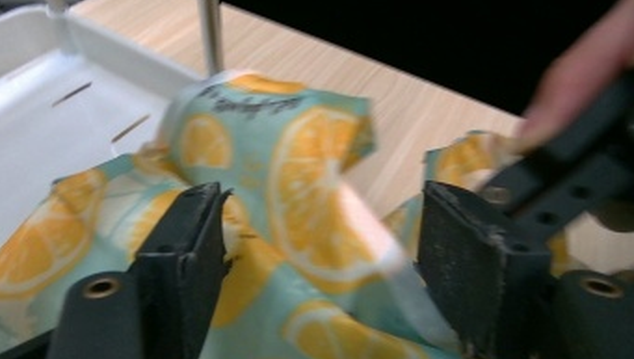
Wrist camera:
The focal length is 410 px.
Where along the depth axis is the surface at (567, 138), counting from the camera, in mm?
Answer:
119 millimetres
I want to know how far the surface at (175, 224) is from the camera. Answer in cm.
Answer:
8.2 centimetres
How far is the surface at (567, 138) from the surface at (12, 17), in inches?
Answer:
14.5 inches
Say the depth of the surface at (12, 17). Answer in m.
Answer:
0.292 metres
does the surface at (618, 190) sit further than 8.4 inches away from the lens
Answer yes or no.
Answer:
no
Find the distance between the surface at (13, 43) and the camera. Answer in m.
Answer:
0.298 metres
